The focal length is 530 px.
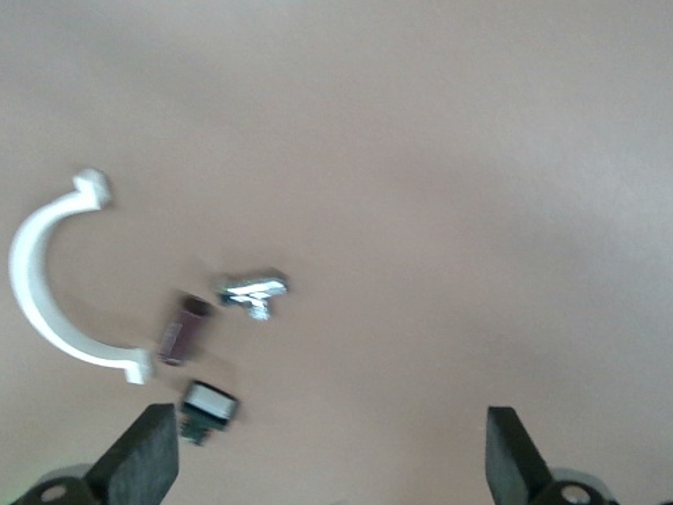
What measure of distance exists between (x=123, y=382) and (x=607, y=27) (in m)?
0.537

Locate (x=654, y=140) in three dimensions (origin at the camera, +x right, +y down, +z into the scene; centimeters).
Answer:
(26.2, -9.3, 41.3)

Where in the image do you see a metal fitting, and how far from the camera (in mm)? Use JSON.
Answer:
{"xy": [255, 293], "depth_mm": 469}

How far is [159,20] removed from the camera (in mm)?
413

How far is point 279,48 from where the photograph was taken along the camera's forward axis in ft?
1.354

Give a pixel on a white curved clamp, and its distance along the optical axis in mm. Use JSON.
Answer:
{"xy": [29, 268], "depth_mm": 482}

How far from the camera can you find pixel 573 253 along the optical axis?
453 mm

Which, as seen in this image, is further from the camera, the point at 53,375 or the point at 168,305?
the point at 53,375

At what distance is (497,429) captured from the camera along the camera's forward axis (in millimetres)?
140

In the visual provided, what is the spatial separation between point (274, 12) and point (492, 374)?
1.230 feet

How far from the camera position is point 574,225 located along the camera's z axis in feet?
1.456

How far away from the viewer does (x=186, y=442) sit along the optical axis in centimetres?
55.2

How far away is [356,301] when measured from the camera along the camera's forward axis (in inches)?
19.04

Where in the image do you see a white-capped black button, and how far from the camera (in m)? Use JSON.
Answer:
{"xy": [209, 406], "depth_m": 0.504}

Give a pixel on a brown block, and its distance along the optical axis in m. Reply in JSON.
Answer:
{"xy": [182, 328], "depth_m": 0.477}

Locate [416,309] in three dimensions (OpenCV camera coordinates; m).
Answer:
(0.074, 0.052, 0.482)

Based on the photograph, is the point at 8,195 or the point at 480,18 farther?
the point at 8,195

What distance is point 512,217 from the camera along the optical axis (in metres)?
0.446

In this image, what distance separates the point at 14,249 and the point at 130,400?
181 mm

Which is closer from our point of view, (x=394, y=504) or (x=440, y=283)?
(x=440, y=283)

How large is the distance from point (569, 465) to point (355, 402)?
23.1 cm
